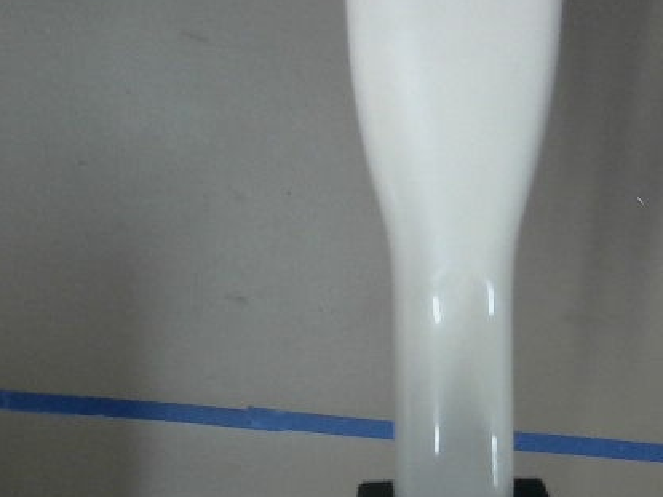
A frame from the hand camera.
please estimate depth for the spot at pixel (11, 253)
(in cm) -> 32.5
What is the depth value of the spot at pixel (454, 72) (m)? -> 0.120
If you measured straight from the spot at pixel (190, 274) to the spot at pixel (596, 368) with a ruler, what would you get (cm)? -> 18.2
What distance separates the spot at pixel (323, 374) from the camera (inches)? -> 13.0
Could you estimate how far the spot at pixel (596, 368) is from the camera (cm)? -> 31.8
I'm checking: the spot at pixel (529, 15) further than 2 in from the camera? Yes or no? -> Yes.
